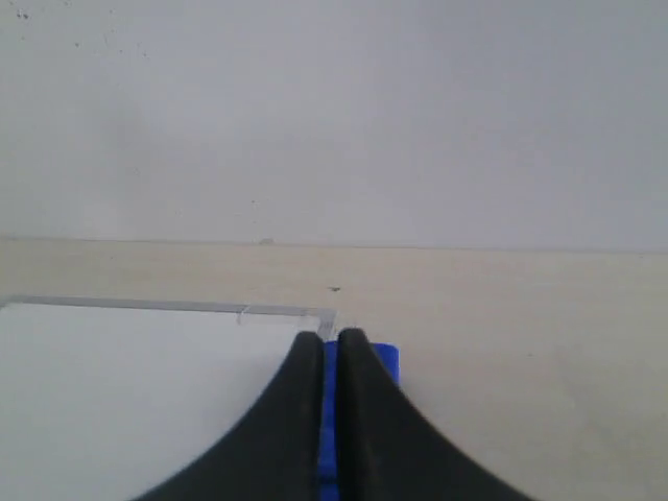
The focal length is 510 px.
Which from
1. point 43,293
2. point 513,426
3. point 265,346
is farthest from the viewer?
point 43,293

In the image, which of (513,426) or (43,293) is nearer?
(513,426)

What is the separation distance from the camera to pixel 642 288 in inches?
22.54

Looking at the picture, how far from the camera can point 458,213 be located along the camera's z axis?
0.656 metres

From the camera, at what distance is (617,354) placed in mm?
473

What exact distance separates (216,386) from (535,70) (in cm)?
46.5

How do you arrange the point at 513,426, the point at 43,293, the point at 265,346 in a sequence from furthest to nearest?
the point at 43,293, the point at 265,346, the point at 513,426

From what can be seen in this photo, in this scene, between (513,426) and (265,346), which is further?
(265,346)

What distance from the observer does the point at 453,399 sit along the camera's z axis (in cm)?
43.1

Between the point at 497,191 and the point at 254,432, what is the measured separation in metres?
0.603

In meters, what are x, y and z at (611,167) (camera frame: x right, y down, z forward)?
(0.321, -0.070, 0.599)

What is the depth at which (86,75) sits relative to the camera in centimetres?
66.4

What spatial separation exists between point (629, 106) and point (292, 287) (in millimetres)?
428

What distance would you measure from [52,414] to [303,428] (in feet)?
1.462

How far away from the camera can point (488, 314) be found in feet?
1.783

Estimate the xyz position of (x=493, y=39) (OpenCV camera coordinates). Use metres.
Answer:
(0.174, -0.205, 0.562)

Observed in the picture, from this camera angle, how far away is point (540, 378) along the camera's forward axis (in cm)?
44.9

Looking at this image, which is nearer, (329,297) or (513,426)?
(513,426)

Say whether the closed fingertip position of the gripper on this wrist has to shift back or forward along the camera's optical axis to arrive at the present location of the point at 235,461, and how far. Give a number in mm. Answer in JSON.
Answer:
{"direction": "back", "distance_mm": 52}

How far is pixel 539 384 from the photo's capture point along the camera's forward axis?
0.441 metres

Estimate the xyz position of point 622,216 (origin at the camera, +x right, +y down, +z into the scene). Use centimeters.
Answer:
(34.7, -1.4, 62.1)

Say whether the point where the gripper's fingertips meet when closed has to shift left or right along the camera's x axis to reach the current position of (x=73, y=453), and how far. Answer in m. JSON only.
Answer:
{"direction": "left", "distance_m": 0.197}

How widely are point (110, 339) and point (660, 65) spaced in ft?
2.106

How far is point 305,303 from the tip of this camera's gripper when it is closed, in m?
0.468

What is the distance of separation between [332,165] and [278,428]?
591 mm

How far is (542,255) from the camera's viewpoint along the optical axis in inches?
25.99

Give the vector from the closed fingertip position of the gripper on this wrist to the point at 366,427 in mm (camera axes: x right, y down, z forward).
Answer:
(6, -2, -42)
